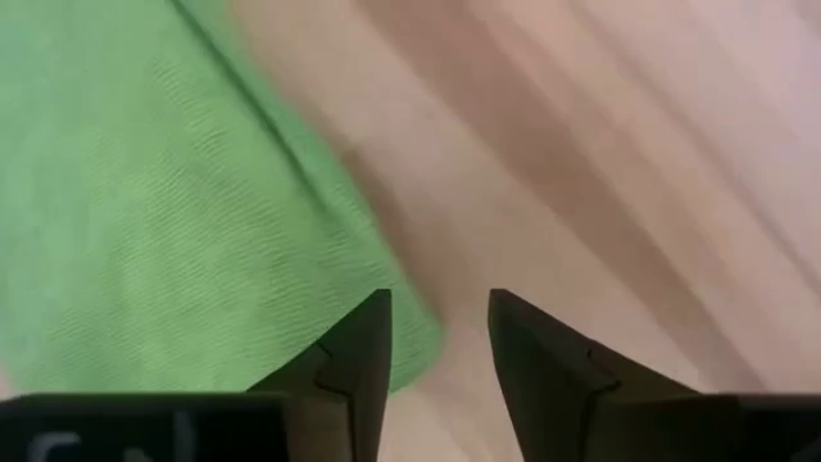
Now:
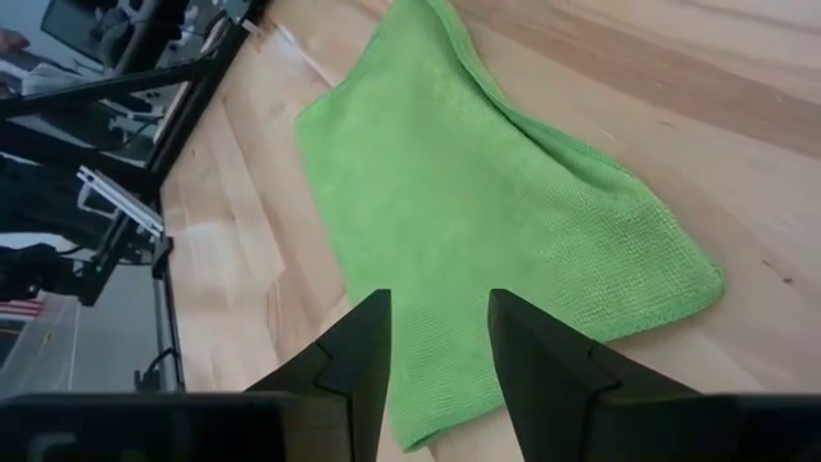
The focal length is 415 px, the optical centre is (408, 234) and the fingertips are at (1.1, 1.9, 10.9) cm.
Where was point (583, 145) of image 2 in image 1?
[312, 133]
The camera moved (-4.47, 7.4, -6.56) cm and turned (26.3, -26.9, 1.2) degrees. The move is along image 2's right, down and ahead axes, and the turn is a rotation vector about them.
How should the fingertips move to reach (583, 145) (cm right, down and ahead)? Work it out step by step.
In image 1: (312, 133)
Lens distortion: small
Without the rotation = (312, 133) rotated by (-26.3, 26.9, -1.2) degrees = (514, 331)
Disparity in y = 331 - 145 = 186 px
Pixels from centre = 331 - 234 = 97 px
Depth = (focal length × move down - pixels from centre × move ahead) / disparity = (415 × 7.4 - 97 × (-6.56)) / 186 = (3071 - (-636.32)) / 186 = 3707.32 / 186 = 19.9 cm
Right of the camera = (x - centre x) × depth / focal length = (583 - 408) × 19.9 / 415 = 8.4 cm
Down from the camera = (y - centre y) × depth / focal length = (145 - 234) × 19.9 / 415 = -4.3 cm
From the fingertips = (right, down, depth) - fingertips = (8.4, -4.3, 19.9) - (1.1, 1.9, 10.9) = (7.3, -6.2, 9.0) cm
Would the fingertips close on that exact spot? no
